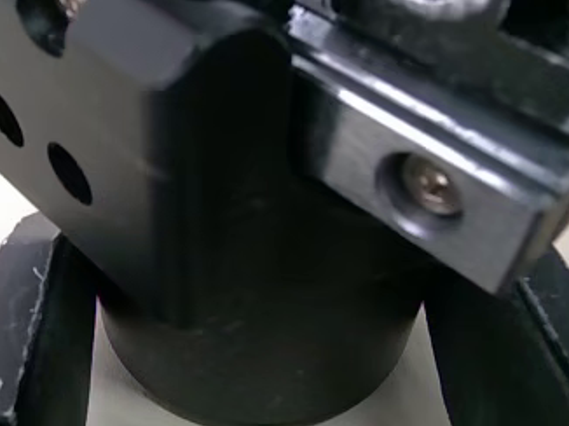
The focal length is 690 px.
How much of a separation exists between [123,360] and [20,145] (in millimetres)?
35

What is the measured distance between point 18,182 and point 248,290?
2.6 cm

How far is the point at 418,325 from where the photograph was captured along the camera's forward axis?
9.6 centimetres

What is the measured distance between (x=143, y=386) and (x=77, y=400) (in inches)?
0.58

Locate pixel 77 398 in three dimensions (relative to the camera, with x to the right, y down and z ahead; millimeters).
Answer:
(-22, 20, 73)

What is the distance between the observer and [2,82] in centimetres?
5.8

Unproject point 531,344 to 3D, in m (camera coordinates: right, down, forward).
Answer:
(0.023, 0.012, 0.068)

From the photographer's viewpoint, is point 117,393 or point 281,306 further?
point 117,393

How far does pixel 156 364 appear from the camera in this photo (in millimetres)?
81

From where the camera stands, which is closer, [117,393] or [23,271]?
[23,271]

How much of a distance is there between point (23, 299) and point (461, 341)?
0.05m

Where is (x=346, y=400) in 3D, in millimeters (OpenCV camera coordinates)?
(8, 25, 93)

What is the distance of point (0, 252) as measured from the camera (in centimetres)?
7.1

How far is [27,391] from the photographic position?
0.191ft

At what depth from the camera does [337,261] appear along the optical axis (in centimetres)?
6.6

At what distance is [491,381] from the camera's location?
75mm

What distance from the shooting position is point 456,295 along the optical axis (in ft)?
0.27

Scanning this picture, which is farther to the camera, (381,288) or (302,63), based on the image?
(381,288)

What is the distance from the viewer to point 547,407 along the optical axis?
0.07 metres

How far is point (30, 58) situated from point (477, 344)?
0.06 m
